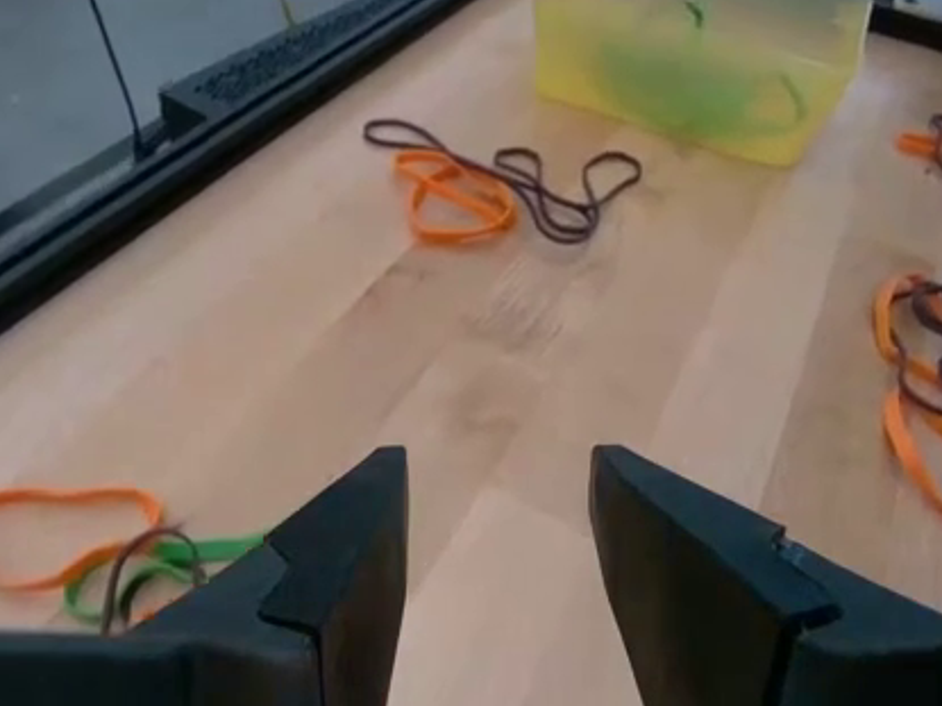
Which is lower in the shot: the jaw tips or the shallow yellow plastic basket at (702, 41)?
the jaw tips
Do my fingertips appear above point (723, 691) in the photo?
yes
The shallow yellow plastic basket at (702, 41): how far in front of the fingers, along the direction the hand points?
35.0 cm
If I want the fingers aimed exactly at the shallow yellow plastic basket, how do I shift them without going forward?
13.9 cm to the right, 8.5 cm up
